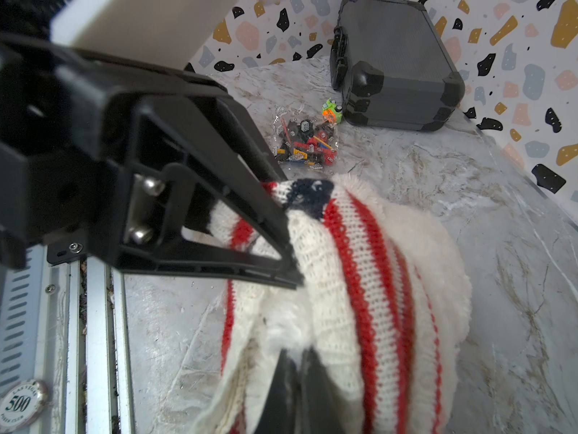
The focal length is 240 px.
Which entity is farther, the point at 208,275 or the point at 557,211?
the point at 557,211

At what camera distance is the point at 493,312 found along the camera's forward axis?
0.33m

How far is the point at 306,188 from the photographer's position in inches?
4.11

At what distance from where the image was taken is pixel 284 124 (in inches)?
17.50

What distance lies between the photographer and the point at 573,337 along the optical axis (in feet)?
1.06

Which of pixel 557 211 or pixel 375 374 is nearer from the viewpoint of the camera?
pixel 375 374

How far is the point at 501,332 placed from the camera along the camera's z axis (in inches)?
12.60

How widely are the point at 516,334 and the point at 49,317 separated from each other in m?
0.59

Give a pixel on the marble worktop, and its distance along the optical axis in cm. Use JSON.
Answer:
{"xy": [519, 300], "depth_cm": 34.3}

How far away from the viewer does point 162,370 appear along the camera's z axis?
0.28 meters

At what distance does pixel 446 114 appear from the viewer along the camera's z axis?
1.505ft

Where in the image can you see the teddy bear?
(440, 262)

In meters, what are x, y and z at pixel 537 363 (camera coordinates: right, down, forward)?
(0.321, 0.177, 0.304)

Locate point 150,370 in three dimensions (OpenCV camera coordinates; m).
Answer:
(-0.155, 0.161, 0.282)

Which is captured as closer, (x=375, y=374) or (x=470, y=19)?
(x=375, y=374)

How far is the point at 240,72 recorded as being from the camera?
22.15 inches

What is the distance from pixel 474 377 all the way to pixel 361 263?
33.5cm

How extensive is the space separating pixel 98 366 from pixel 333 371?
32.4 centimetres

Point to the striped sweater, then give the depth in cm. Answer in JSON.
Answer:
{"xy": [354, 262], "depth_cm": 8.8}

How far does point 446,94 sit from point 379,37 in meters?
0.18
